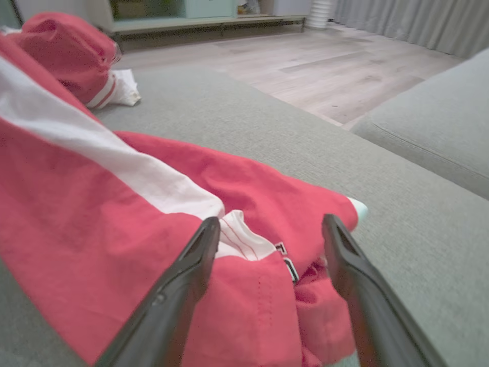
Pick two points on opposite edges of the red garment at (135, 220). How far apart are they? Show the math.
Real size ~ 14.3 cm
Edge pixels: (74, 349), (174, 141)
Size in the image = sqrt((174 - 74)**2 + (349 - 141)**2) = 231 px
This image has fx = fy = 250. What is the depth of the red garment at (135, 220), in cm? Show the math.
Depth = focal length * real size / size in the image = 250 * 14.3 / 231 = 15.5 cm
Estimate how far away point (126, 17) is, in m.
1.733
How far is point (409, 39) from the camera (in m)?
2.917
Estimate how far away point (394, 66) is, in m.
2.060
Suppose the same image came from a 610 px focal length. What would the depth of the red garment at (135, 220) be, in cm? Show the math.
Depth = focal length * real size / size in the image = 610 * 14.3 / 231 = 37.8 cm
